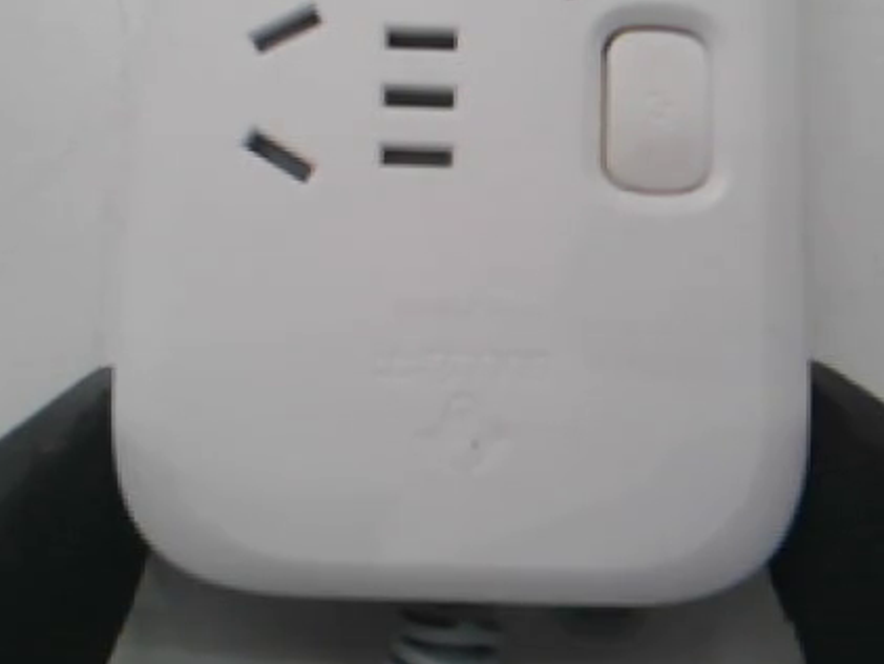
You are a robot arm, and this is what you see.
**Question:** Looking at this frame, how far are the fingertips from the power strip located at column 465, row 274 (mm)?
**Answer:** 30 millimeters

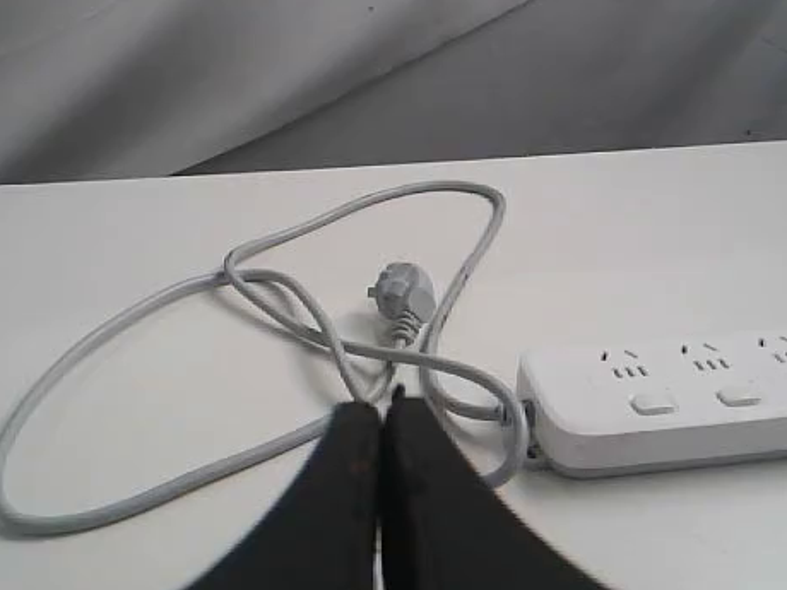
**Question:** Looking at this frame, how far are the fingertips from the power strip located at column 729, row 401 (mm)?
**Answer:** 302 millimeters

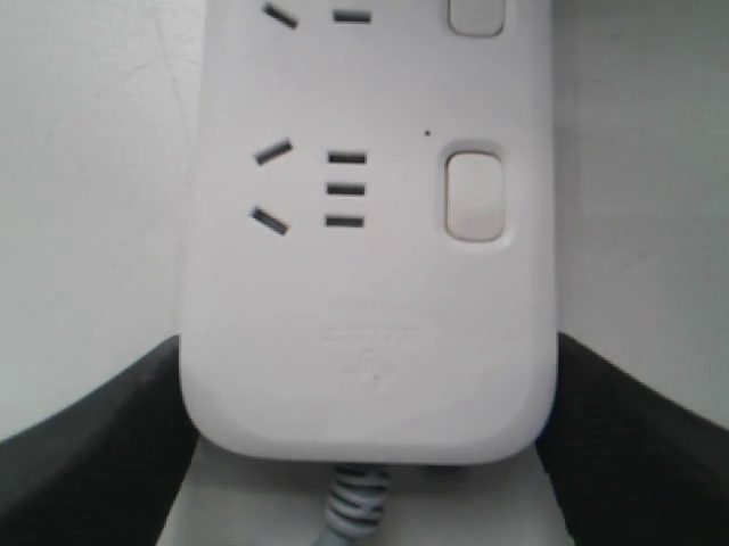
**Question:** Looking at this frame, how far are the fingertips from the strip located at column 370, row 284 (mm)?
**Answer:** 31 millimeters

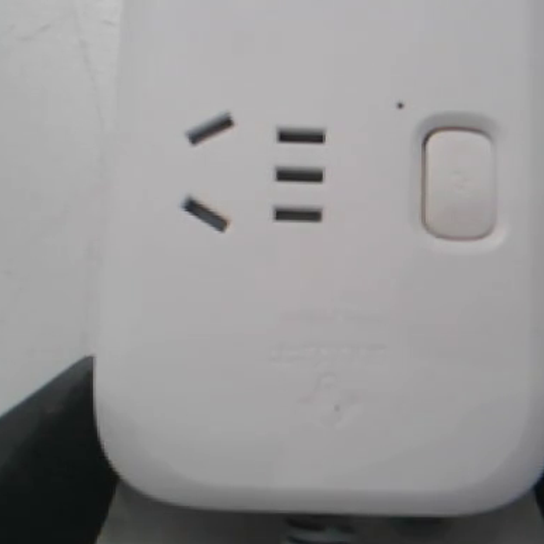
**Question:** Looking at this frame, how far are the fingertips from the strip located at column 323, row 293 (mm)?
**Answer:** 31 millimeters

